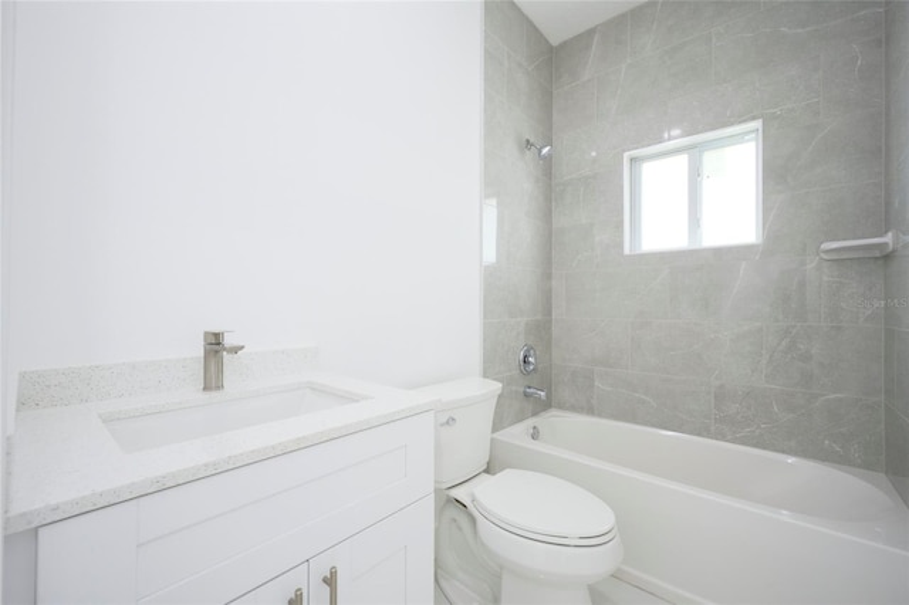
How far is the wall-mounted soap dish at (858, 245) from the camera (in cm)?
148.0
